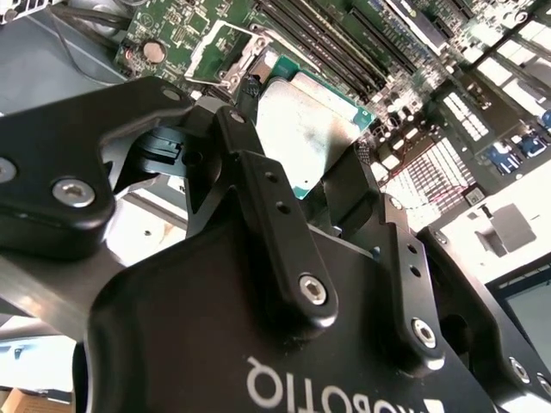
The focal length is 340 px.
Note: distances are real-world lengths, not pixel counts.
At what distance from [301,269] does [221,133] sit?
5.5 cm

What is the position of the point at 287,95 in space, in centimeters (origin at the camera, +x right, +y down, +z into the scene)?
(0.6, -4.4, 13.7)

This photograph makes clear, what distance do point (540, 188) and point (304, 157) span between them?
0.44 meters

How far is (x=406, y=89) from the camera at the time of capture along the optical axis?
13.78 inches

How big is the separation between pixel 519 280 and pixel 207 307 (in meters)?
1.85

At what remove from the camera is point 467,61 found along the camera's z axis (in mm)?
329

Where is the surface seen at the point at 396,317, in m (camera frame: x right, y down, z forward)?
(0.028, 0.026, 0.078)

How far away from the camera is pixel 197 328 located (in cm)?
6.0

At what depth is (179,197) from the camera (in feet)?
0.95

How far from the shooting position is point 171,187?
29.7cm

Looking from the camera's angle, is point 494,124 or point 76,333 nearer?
point 76,333

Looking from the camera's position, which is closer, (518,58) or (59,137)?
(59,137)

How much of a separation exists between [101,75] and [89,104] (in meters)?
0.30

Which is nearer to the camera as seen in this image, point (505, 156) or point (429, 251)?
point (429, 251)

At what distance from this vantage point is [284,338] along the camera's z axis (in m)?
0.07

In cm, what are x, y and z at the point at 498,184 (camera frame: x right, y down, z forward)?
(17.0, -1.6, 25.7)

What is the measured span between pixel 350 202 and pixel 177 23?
273 mm

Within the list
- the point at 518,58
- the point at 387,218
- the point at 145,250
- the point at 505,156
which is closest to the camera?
the point at 387,218

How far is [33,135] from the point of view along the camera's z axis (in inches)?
2.71

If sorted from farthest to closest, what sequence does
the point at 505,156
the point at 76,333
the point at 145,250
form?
1. the point at 145,250
2. the point at 505,156
3. the point at 76,333

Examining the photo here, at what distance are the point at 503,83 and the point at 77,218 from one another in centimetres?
34.4

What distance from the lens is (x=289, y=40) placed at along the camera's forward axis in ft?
1.06

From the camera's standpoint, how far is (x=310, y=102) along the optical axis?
0.14 m
